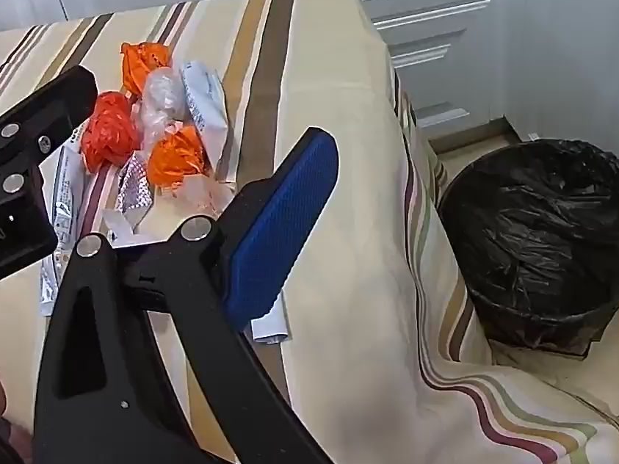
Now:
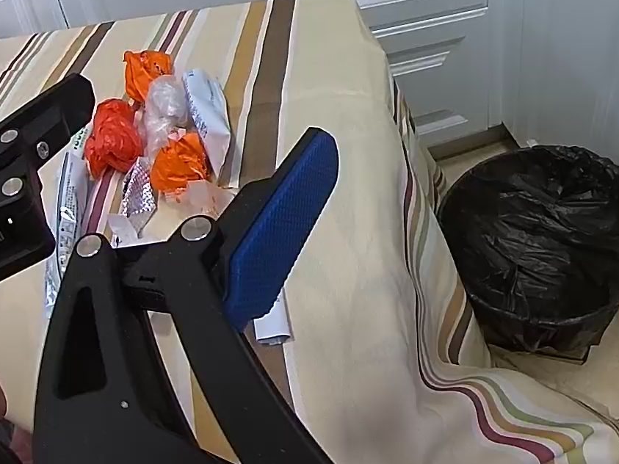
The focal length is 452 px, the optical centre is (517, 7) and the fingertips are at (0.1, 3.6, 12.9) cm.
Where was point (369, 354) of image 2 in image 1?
[368, 352]
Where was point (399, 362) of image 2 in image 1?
[399, 360]
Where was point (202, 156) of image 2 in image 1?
[199, 150]
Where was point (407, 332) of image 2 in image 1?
[407, 330]
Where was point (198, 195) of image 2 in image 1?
[195, 190]
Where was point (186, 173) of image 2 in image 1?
[183, 167]
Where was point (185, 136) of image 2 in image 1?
[182, 129]
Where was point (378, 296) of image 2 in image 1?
[377, 293]
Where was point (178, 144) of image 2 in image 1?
[174, 137]
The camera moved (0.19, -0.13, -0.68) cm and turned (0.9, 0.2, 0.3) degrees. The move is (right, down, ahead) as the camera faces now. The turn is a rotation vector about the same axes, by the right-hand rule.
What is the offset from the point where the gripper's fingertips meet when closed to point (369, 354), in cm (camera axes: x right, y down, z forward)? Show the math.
Same point in image 1: (368, 352)
Lens distortion: too large to triangulate
Depth ~ 17.0 cm
Right of the camera ~ -7.6 cm
Down from the camera ~ 17.7 cm
Offset = (right, down, depth) - fingertips = (-7.6, 17.7, 17.0) - (0.1, 3.6, 12.9) = (-7.7, 14.1, 4.1) cm
Would closing now pinch that exact spot? no
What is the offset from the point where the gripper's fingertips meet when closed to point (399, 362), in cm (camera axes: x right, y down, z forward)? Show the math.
Same point in image 1: (399, 360)
Lens distortion: too large to triangulate
Depth ~ 17.0 cm
Right of the camera ~ -6.0 cm
Down from the camera ~ 18.0 cm
Offset = (right, down, depth) - fingertips = (-6.0, 18.0, 17.0) - (0.1, 3.6, 12.9) = (-6.1, 14.4, 4.1) cm
Would closing now pinch that exact spot? no
